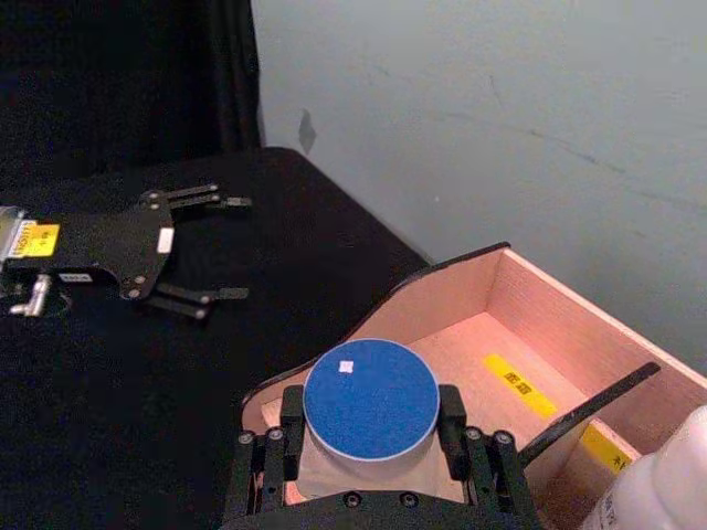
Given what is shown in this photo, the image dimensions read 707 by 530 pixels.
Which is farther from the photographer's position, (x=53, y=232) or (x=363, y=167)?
(x=363, y=167)

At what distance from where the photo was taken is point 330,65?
601 mm

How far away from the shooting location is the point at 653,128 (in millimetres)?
265

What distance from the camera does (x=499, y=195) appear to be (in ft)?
1.287

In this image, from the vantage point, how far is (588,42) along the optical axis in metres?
0.285

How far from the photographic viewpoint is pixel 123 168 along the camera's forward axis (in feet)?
2.669

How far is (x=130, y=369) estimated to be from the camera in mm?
371

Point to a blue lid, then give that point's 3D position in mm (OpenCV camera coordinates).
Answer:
(370,399), at (7, 46, 148)

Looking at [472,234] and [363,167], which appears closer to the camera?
[472,234]

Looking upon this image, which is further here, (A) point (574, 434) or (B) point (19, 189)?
(B) point (19, 189)

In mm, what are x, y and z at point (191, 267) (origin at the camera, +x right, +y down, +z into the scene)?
(-180, 3, 493)

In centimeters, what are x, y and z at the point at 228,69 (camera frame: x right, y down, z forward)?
(-23.2, -37.3, 82.1)

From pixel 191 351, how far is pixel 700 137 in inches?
15.77

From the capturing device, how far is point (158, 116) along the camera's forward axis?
0.808m

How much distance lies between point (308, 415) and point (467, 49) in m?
0.352

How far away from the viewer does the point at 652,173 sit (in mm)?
273

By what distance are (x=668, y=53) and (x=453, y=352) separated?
8.48 inches

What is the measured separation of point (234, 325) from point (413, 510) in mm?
344
